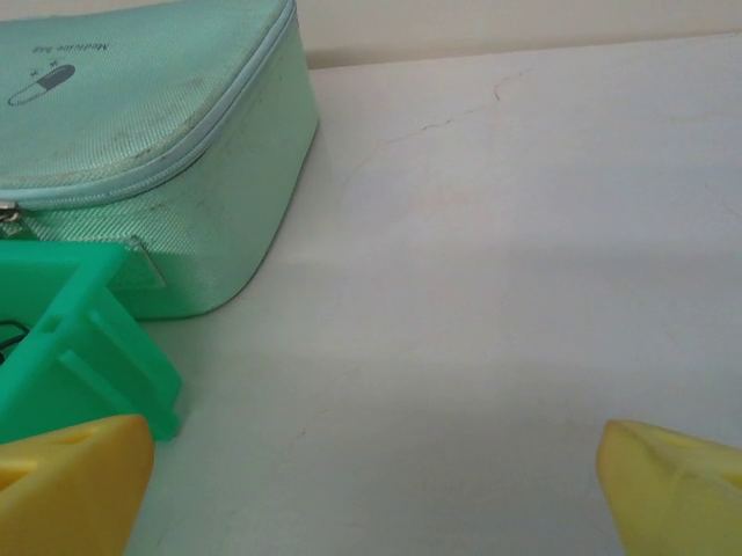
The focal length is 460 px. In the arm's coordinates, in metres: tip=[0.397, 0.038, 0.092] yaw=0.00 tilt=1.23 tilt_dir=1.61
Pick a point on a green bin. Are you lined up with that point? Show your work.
Green bin: at (70, 346)
Going straight down, the gripper lands at: (403, 542)
Gap right in the picture: about -0.093 m
Gap up in the picture: about 0.037 m
Picture right, in the arm's axes = (cos(yaw), sin(yaw)) = (cos(0.00), sin(0.00)) = (1.000, 0.000)
Picture up, in the arm's axes = (-sin(yaw), cos(yaw)) = (0.000, 1.000)
Move = gap right * picture right + gap up * picture up = -0.093 * (1.000, 0.000) + 0.037 * (0.000, 1.000) = (-0.093, 0.037) m
Target = tip + move = (0.397, 0.038) + (-0.093, 0.037) = (0.304, 0.075) m
Length of the move = sqrt((-0.093)^2 + 0.037^2) = 0.100 m
Lined up (within 0.02 m)? 0.100 >= 0.02, so no
